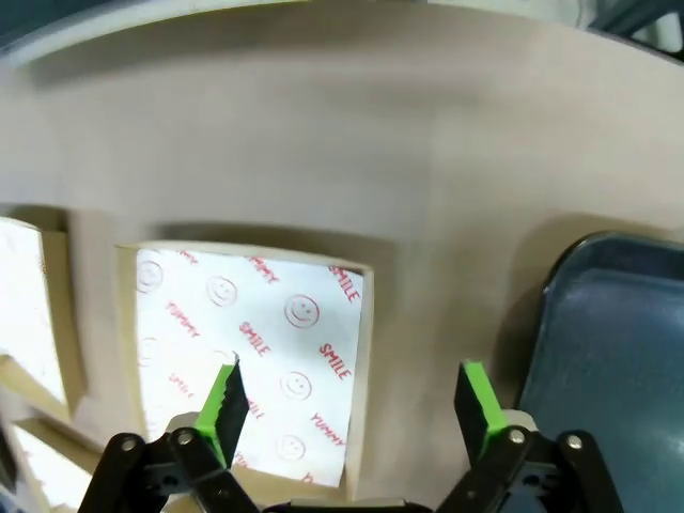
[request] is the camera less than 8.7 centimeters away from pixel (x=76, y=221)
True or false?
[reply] False
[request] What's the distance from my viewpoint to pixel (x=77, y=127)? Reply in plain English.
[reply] 19.8 centimeters or so.
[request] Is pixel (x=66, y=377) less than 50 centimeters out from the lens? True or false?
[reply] True
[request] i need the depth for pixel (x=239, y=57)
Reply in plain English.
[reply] I'd estimate 17.3 centimeters.
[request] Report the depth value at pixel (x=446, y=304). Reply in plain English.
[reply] Its depth is about 17.8 centimeters.
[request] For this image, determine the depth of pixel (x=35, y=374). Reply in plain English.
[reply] Pixel (x=35, y=374) sits about 25.2 centimeters away.
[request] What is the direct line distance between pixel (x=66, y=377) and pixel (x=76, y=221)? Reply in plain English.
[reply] Roughly 11.0 centimeters in a straight line.
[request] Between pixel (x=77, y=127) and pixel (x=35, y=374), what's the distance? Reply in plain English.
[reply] It's about 21.5 centimeters.
